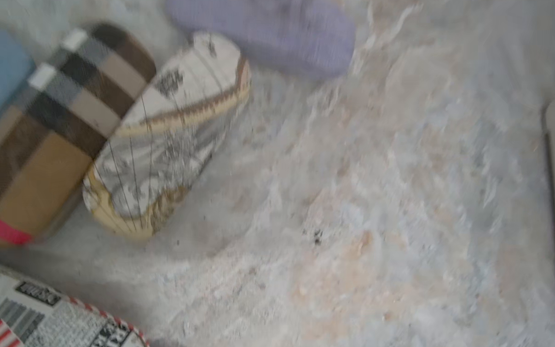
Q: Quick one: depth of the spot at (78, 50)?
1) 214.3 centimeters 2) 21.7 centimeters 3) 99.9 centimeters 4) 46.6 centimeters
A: 2) 21.7 centimeters
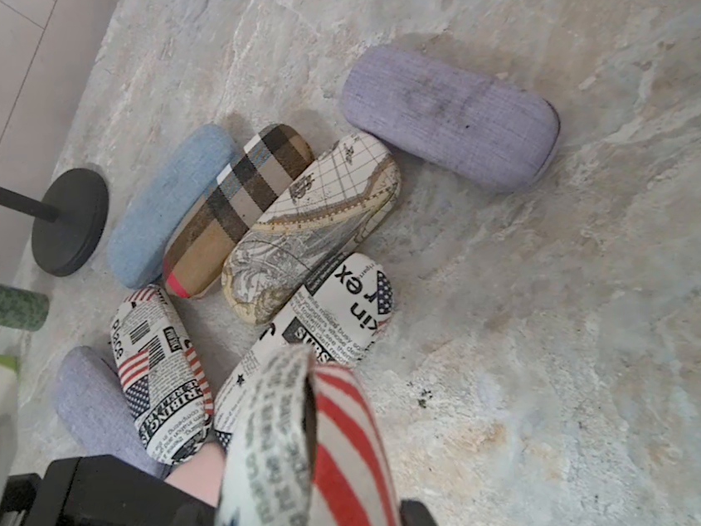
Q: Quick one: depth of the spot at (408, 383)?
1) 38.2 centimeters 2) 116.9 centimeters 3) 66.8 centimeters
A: 1) 38.2 centimeters
